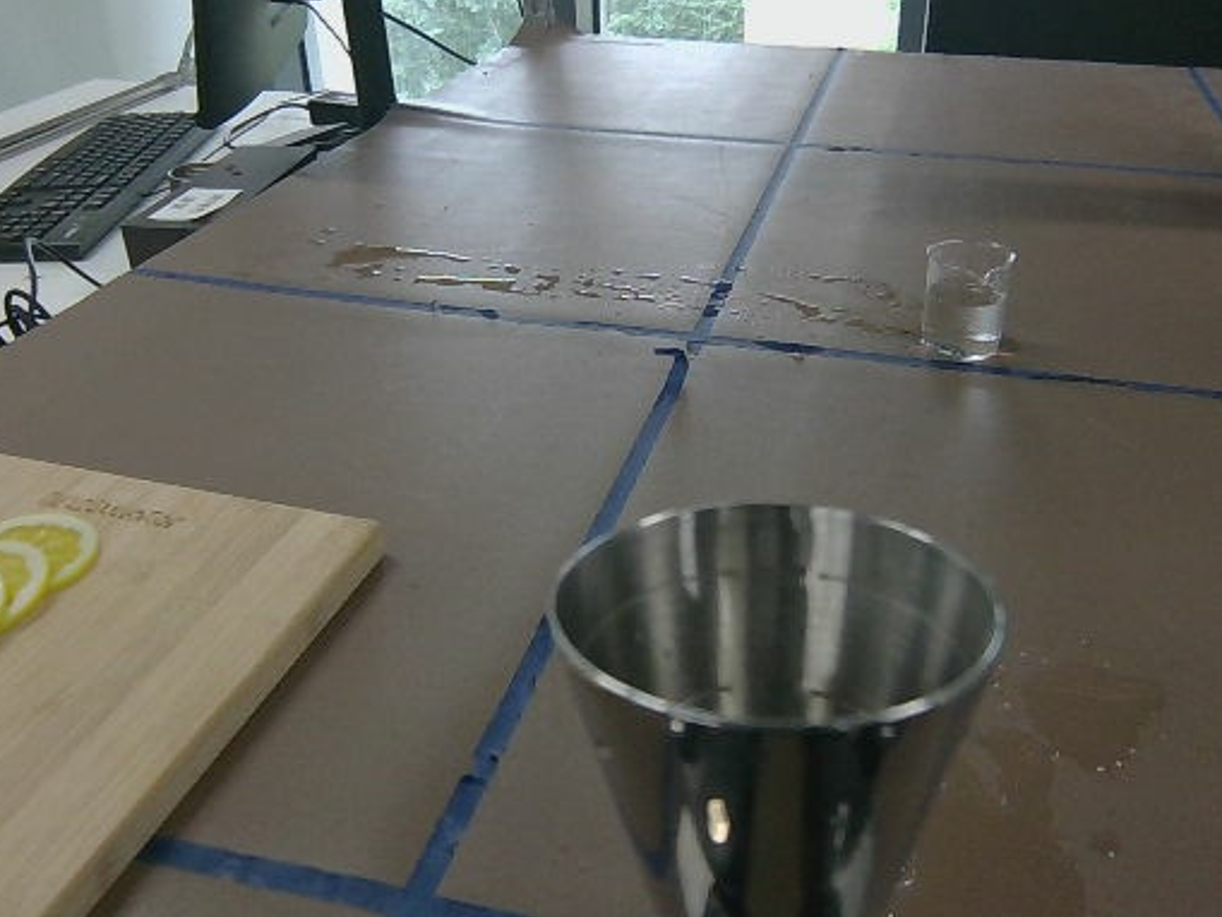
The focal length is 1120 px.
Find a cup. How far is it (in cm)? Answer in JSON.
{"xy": [959, 320], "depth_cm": 66.1}
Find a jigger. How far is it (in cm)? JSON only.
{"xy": [800, 762], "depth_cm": 18.7}
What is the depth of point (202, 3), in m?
0.89
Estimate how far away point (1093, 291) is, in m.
0.74
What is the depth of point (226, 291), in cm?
73.8
